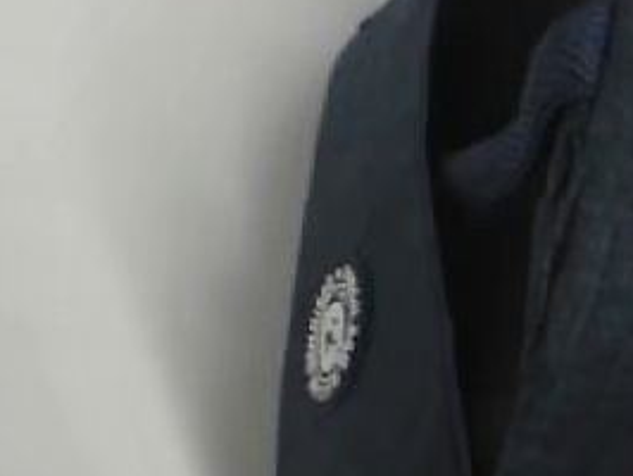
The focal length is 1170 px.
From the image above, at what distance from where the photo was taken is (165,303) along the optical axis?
14.20 inches

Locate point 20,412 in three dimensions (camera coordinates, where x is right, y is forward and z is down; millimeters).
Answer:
(-81, 338, 49)

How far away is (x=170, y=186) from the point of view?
38.0 cm

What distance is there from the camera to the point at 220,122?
0.39m

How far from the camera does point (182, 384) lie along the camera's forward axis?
1.146 ft

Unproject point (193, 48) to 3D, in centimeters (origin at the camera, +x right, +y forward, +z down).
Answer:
(-4.1, 40.7, -6.4)

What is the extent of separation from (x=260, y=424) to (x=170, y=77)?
0.407 feet

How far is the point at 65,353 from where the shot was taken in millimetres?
348

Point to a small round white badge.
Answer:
(336, 336)

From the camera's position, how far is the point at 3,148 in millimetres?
376

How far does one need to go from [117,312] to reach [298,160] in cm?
7.9

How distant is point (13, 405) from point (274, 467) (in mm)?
74

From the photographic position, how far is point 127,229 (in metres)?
0.37

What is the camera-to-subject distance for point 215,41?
1.344 feet
